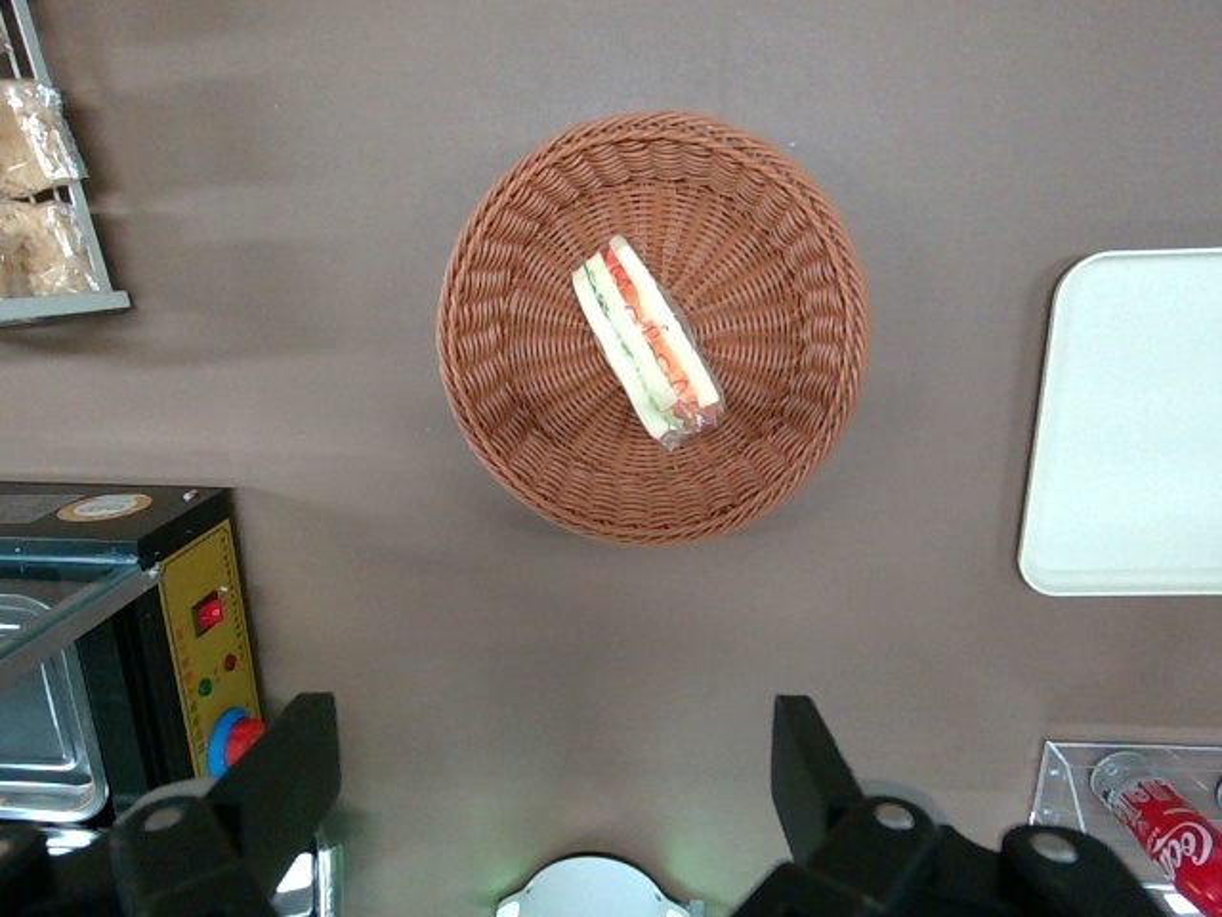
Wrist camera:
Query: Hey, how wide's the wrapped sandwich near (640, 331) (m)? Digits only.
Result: 0.053
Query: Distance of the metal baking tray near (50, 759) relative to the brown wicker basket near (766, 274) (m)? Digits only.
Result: 0.636
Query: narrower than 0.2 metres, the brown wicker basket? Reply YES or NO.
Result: NO
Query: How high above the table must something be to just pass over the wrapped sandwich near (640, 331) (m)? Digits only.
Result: 0.129
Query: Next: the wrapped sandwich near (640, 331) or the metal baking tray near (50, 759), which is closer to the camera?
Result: wrapped sandwich
